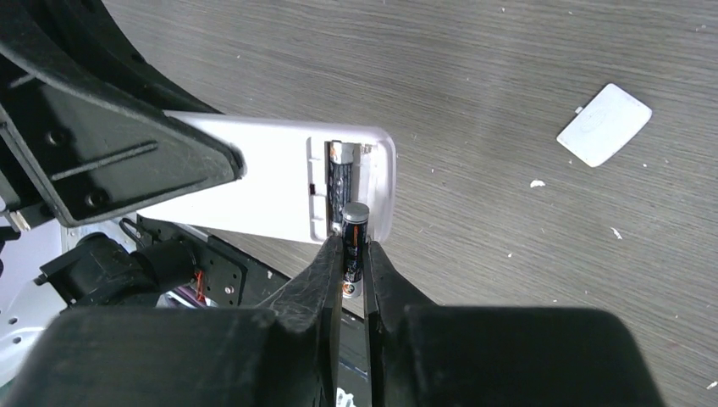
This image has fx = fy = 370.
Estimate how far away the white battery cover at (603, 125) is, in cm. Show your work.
True size ~ 3.7 cm
Edges: (584, 106), (624, 145)
Apparent size = sqrt((624 - 584)**2 + (145 - 106)**2) = 56 px
Depth = focal length * true size / apparent size = 370 * 3.7 / 56 = 24.4 cm
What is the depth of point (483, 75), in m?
0.281
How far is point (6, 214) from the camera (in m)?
0.153
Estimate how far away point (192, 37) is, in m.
0.406
